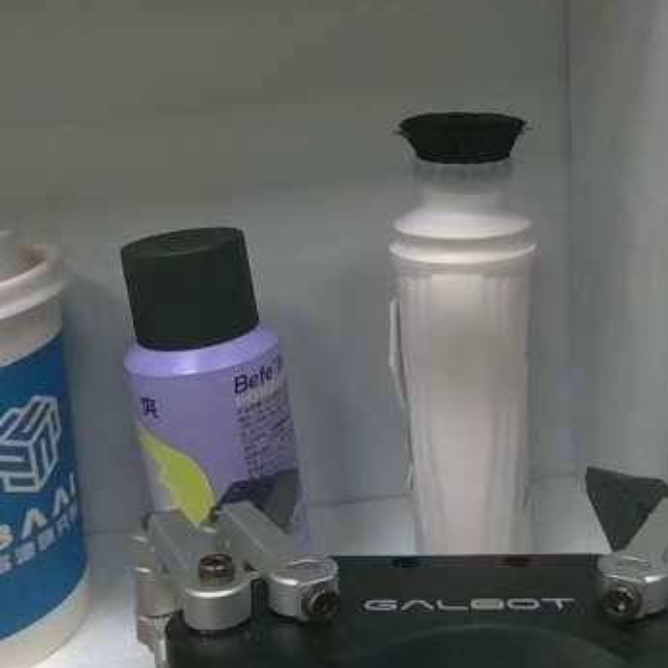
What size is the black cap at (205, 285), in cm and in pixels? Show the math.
True size ≈ 3.3 cm
Edge pixels: (131, 300), (250, 277)
Apparent size = √((250 - 131)² + (300 - 277)²) = 121 px
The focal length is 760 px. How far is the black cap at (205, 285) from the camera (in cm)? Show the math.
Depth = focal length × true size / apparent size = 760 × 3.3 / 121 = 20.7 cm
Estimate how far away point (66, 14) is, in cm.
24.0
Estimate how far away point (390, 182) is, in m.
0.265
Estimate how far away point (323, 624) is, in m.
0.126
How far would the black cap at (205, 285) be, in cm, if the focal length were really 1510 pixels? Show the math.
Depth = focal length × true size / apparent size = 1510 × 3.3 / 121 = 41.2 cm
